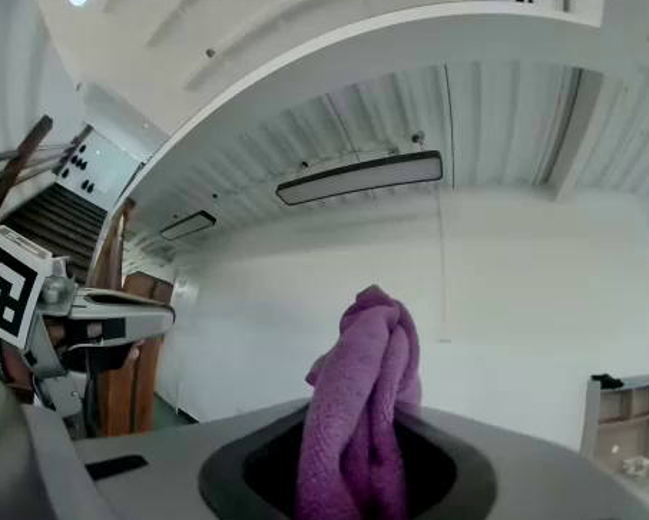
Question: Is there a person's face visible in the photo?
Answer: No, no person's face is visible.

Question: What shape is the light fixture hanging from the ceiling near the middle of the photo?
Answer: A long, thin rectangle

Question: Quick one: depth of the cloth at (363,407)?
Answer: approximately 0.08 metres

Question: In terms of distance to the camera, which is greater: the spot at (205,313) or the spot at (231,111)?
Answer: the spot at (205,313)

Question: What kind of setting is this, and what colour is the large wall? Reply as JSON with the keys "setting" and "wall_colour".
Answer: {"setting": "indoors", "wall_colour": "white"}

